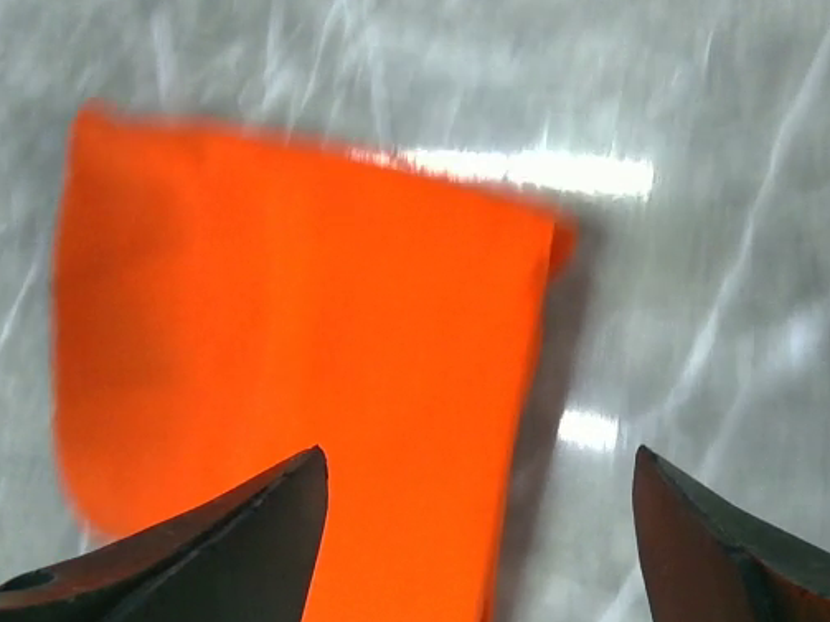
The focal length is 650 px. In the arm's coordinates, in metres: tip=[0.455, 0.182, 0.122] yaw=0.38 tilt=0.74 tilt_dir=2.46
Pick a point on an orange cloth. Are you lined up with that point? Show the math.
Orange cloth: pixel (268, 297)
Where the gripper would land if lowered straight down: (599, 374)
Offset right in the picture: about -0.139 m
Offset up in the picture: about 0.023 m
Picture right, in the arm's axes = (cos(yaw), sin(yaw)) = (cos(0.38), sin(0.38)) = (0.929, 0.371)
Picture up, in the arm's axes = (-sin(yaw), cos(yaw)) = (-0.371, 0.929)
Move = offset right * picture right + offset up * picture up = -0.139 * (0.929, 0.371) + 0.023 * (-0.371, 0.929) = (-0.138, -0.030) m
Target = tip + move = (0.455, 0.182) + (-0.138, -0.030) = (0.317, 0.152) m
Length of the move = sqrt((-0.138)^2 + (-0.030)^2) = 0.141 m
Lined up (within 0.02 m)? 0.141 >= 0.02, so no
